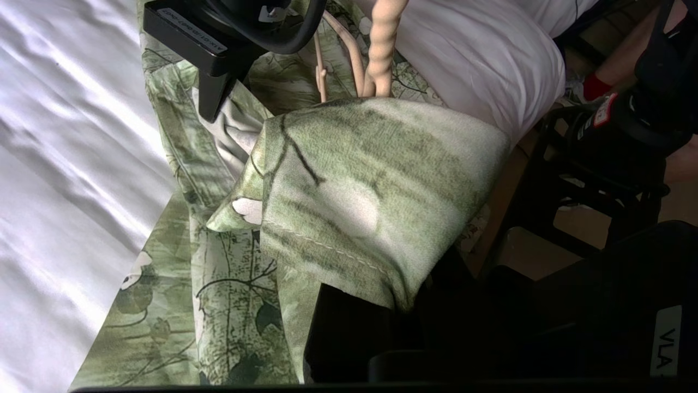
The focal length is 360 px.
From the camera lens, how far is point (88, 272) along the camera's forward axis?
26.1 cm

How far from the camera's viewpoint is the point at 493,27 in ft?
1.583

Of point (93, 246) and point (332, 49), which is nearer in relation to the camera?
point (93, 246)

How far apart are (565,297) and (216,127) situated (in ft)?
0.829

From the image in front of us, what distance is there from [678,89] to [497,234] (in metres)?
0.203

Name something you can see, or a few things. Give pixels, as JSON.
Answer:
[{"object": "shirt", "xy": [371, 180]}]

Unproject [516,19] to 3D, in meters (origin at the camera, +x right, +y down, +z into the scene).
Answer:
(0.245, -0.266, 0.506)

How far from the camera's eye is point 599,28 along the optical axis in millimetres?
1289

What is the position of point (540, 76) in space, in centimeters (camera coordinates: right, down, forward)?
(28.3, -18.4, 51.1)

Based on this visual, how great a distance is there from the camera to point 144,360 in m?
0.238

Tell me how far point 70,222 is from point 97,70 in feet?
0.478

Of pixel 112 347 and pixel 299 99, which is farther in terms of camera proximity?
pixel 299 99

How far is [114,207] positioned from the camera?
0.928ft

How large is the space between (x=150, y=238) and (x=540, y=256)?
0.365 metres

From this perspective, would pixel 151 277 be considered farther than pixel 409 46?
No

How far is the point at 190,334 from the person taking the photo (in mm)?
255

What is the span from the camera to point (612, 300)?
14.5 centimetres

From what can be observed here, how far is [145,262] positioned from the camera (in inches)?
10.58
